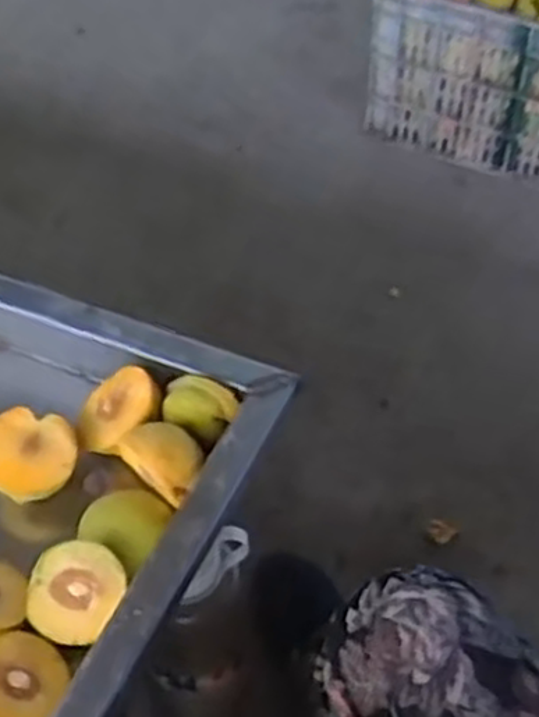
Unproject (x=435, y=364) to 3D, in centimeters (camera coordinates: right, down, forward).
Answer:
(22.7, 0.8, 126.0)

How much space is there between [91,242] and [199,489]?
90.6 centimetres

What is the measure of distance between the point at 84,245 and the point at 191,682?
0.743 meters

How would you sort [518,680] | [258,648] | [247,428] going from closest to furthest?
[518,680] → [247,428] → [258,648]

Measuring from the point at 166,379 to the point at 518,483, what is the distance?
23.91 inches

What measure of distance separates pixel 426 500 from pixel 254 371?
51.1cm

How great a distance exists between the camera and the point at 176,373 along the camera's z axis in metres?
0.649

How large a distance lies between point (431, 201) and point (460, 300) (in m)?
0.199

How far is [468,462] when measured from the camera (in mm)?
1137

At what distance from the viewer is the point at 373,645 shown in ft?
1.616

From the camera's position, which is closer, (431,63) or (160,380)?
(160,380)

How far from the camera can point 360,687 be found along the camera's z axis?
49.7 cm

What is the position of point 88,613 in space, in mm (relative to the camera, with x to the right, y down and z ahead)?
(-107, 152, 554)

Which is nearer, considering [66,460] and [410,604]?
[410,604]

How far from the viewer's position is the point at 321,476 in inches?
44.70

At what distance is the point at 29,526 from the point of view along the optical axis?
25.19 inches

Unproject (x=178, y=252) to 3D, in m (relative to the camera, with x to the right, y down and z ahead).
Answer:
(-0.129, -0.152, 1.353)

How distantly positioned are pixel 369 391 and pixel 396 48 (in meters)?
0.571

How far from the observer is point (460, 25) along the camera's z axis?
1.327 metres

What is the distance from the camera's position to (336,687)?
20.39 inches

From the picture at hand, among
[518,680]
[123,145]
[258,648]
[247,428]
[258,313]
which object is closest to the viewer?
[518,680]

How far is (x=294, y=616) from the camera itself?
92.0 centimetres
